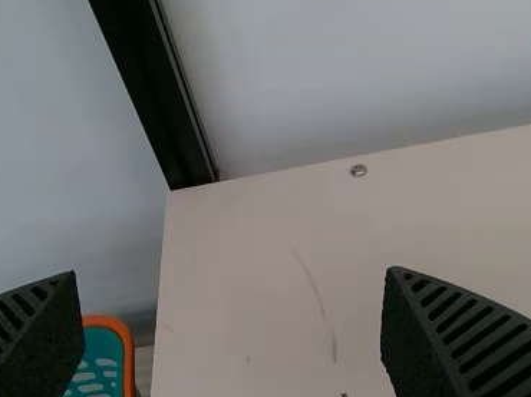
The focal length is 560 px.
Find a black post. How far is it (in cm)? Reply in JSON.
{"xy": [142, 73], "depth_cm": 41.8}
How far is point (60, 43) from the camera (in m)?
0.439
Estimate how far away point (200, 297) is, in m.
0.425
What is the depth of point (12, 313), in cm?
11.2
